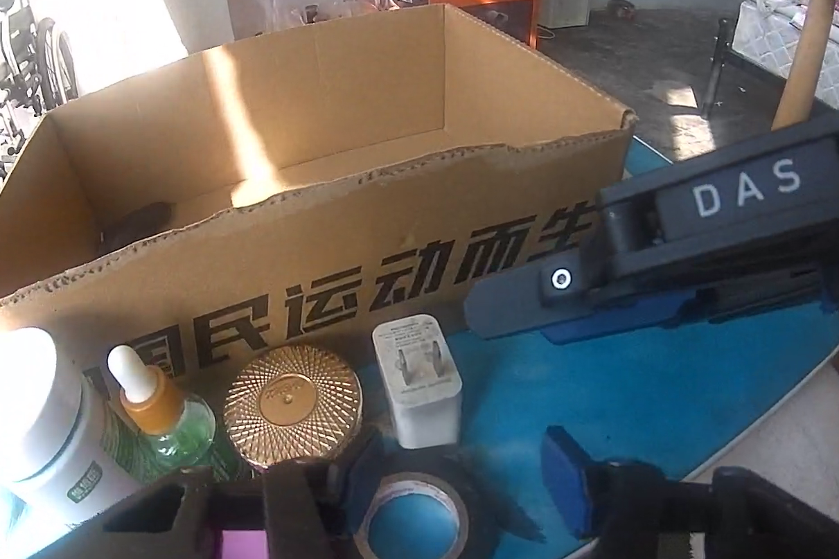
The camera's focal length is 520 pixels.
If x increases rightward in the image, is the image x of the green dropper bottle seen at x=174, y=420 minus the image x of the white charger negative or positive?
negative
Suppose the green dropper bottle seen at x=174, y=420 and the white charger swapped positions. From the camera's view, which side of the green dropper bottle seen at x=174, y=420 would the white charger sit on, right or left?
left
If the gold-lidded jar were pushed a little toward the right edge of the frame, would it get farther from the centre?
no
